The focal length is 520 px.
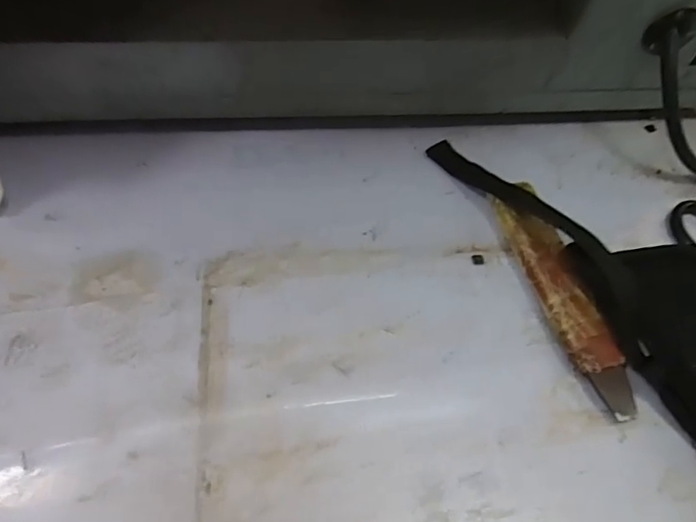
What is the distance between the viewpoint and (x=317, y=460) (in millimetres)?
305

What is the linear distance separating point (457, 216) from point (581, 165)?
13.1 cm

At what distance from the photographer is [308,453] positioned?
1.005 ft

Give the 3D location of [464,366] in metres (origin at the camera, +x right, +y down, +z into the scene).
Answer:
(0.075, 0.068, 0.341)

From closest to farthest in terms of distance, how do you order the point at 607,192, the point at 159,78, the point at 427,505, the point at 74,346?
the point at 427,505
the point at 74,346
the point at 159,78
the point at 607,192

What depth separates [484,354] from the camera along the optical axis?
13.64 inches

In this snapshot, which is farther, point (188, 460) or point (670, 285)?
point (670, 285)

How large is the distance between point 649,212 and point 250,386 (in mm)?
345

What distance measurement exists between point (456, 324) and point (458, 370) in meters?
0.033

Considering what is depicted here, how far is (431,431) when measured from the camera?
0.318 m

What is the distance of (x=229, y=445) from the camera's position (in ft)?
1.006

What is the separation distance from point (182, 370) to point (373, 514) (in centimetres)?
14.4

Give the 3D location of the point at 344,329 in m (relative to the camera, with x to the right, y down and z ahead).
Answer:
(-0.003, 0.046, 0.350)

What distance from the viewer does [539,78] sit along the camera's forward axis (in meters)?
0.428

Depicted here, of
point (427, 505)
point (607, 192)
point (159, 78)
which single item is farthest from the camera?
point (607, 192)

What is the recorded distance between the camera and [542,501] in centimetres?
30.2

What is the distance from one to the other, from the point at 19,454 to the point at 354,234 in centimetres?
25.2

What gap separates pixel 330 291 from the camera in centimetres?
36.6

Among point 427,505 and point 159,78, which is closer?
point 427,505

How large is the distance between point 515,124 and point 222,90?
0.262m

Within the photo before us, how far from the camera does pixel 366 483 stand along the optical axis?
0.301 meters

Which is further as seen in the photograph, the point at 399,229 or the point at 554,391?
the point at 399,229

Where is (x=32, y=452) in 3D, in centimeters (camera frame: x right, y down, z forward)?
(-17.9, 10.9, 29.6)
